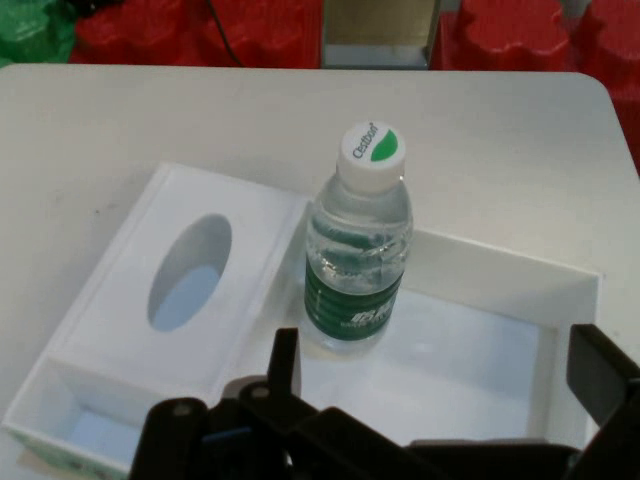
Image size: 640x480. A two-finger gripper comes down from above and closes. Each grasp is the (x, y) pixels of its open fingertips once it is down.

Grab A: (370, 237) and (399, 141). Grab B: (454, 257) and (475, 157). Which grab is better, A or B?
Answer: A

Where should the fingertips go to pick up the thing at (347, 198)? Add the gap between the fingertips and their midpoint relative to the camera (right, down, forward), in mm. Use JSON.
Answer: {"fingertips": [[301, 170], [427, 221]], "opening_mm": 70, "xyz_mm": [21, -22, 304]}

